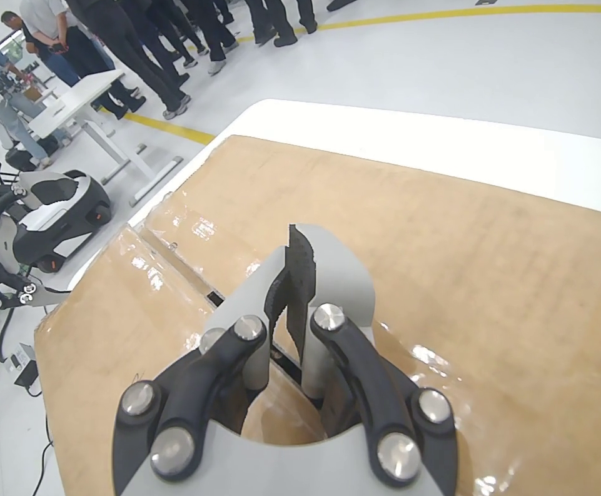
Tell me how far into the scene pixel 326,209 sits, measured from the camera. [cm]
Estimated at 16.7 centimetres.
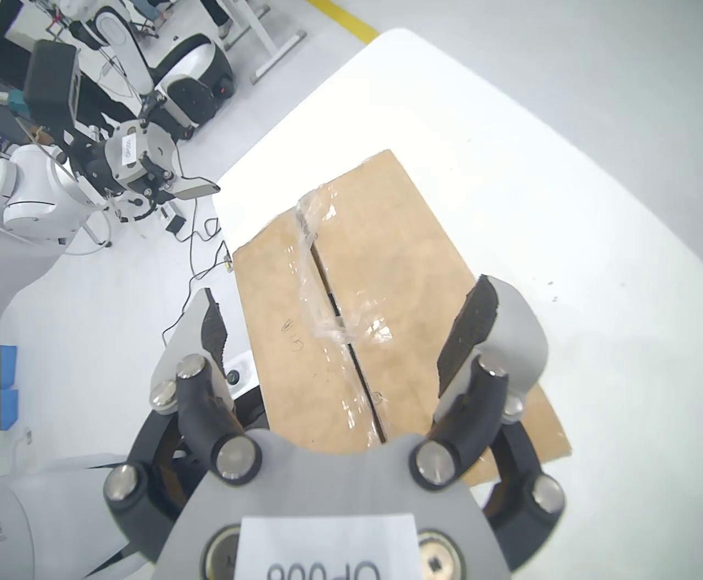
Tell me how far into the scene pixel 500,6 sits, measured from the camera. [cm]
Estimated at 116.8 centimetres.
